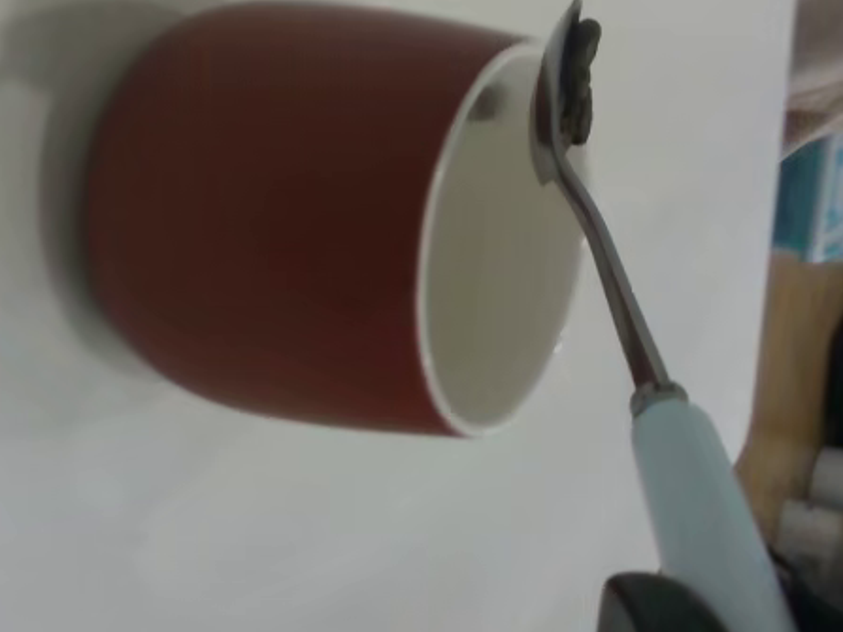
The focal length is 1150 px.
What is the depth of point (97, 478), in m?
0.286
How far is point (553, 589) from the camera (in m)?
0.577
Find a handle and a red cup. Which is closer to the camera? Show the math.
Handle: pixel (708, 538), depth ≈ 11.8 cm
Red cup: pixel (304, 166), depth ≈ 21.9 cm
Depths: 11.8 < 21.9
Answer: handle
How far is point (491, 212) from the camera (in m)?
0.272
